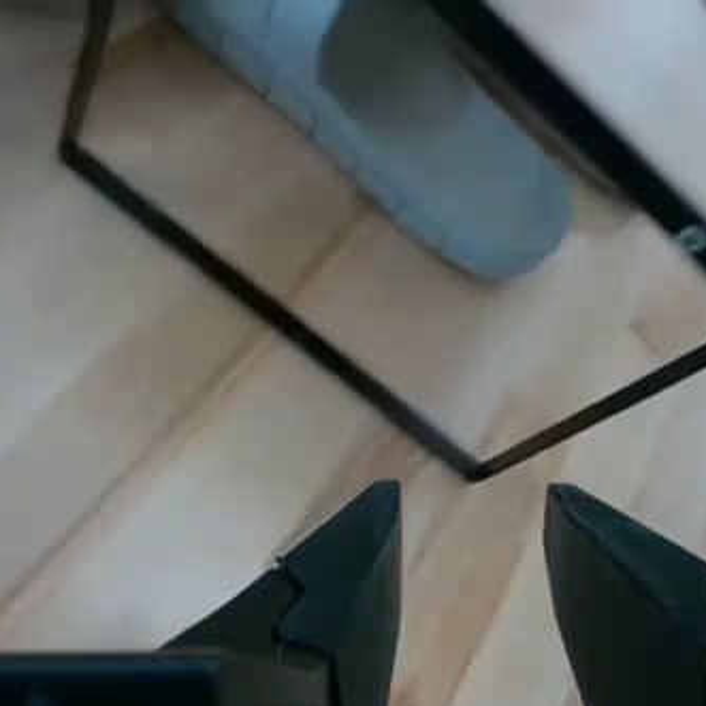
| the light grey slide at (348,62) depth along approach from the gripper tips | 22.5cm |
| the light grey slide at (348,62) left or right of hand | Left |
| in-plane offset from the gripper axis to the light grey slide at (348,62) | 3.9cm left, then 8.7cm up |
